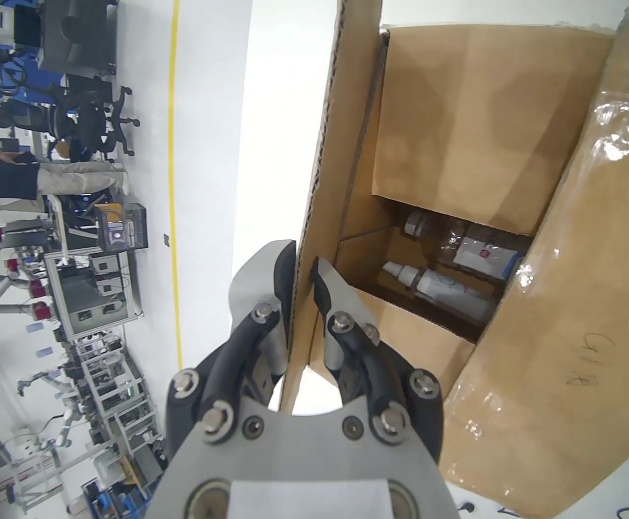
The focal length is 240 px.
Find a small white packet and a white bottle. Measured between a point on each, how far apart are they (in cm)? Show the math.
Small white packet: at (483, 255), depth ~ 22.9 cm
White bottle: at (442, 292), depth ~ 27.7 cm
Offset in the image plane ~ 4.5 cm
Depth offset = 27.7 - 22.9 = 4.8 cm
Distance = sqrt(offset in the image plane**2 + depth offset**2) = sqrt(4.5**2 + 4.8**2) = 6.6 cm
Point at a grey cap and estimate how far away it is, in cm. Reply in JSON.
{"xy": [418, 225], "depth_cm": 28.6}
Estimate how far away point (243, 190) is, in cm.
51.6
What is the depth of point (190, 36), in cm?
143.0
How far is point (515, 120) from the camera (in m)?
0.131
